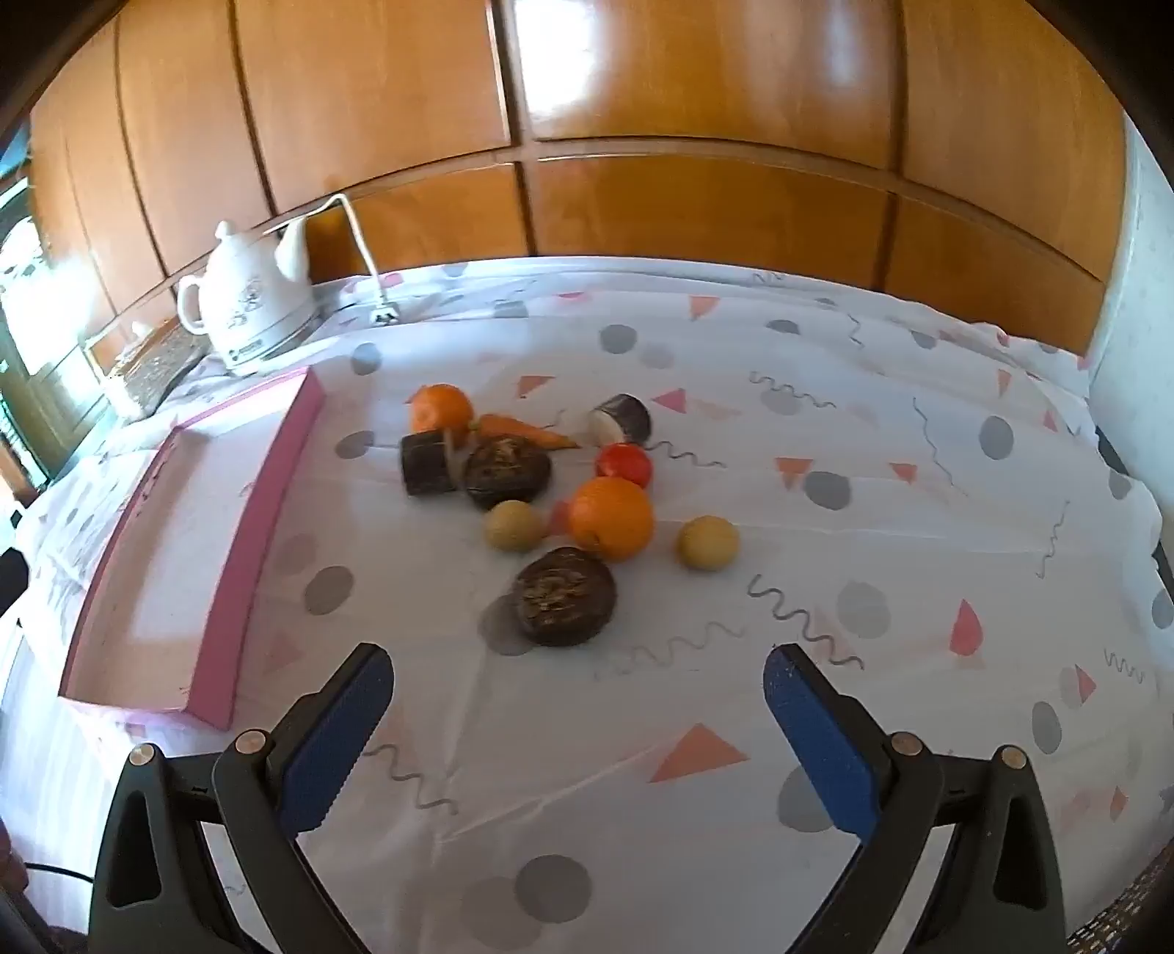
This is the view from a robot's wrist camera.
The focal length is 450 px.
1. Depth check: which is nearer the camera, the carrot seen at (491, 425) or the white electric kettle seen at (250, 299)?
Between the carrot seen at (491, 425) and the white electric kettle seen at (250, 299), the one that comes first in depth is the carrot.
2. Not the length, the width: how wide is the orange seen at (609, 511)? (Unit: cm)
In reality, the orange seen at (609, 511) is 3.8 centimetres wide.
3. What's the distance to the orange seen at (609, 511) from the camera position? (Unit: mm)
The z-distance from the camera to the orange seen at (609, 511) is 196 millimetres.
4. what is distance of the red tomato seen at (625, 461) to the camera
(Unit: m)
Along the camera's viewing axis, the red tomato seen at (625, 461) is 0.232 metres out.
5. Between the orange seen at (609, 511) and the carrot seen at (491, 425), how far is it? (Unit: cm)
Between the carrot seen at (491, 425) and the orange seen at (609, 511), the distance is 10.2 centimetres.
